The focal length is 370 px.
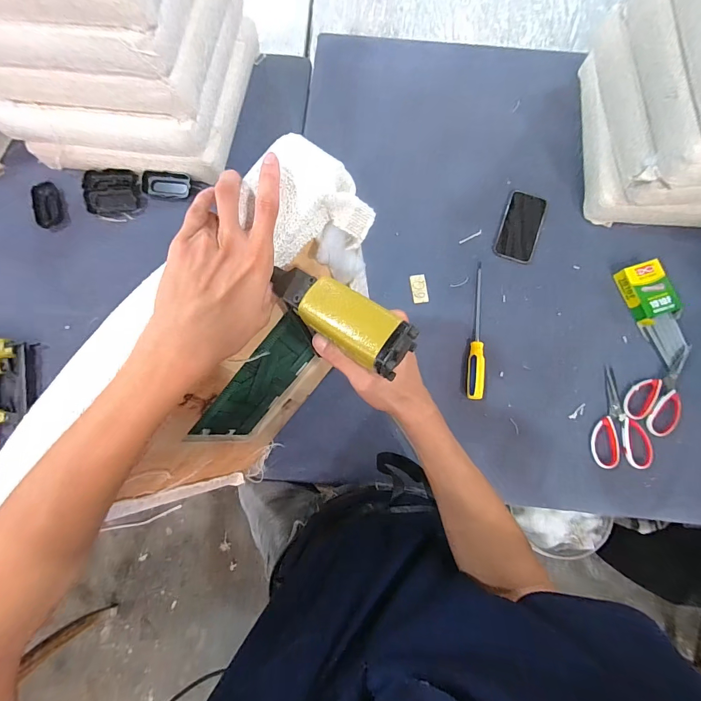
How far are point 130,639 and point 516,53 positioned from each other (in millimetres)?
2337

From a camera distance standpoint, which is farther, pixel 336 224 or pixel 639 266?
pixel 639 266

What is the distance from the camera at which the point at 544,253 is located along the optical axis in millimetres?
822

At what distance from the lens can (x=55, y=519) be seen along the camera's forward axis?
0.24 metres

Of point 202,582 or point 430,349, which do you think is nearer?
point 430,349

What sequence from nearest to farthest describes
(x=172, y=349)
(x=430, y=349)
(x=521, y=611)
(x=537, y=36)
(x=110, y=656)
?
(x=172, y=349) → (x=521, y=611) → (x=430, y=349) → (x=537, y=36) → (x=110, y=656)

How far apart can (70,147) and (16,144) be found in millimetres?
230

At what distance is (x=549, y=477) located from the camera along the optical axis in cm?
73.1

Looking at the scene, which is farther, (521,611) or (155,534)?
(155,534)

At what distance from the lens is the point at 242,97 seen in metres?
0.93

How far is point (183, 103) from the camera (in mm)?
711

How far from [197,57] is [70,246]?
0.51 meters

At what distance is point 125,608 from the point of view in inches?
57.17

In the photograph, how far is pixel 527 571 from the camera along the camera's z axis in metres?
0.36

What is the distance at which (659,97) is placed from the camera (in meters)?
0.69

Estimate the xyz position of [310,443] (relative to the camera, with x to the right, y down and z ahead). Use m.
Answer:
(-0.079, 0.185, 0.741)

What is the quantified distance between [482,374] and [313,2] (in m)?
1.35

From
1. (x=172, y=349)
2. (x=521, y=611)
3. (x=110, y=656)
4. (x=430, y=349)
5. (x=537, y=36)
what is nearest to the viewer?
(x=172, y=349)

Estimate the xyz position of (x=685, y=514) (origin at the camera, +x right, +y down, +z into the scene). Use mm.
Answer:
(656, 321, 725)

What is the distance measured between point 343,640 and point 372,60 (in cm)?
125.2

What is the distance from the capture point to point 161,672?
54.40 inches

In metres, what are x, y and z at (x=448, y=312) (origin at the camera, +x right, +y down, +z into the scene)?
(0.210, -0.082, 0.795)

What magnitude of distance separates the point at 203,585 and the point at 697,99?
1957mm
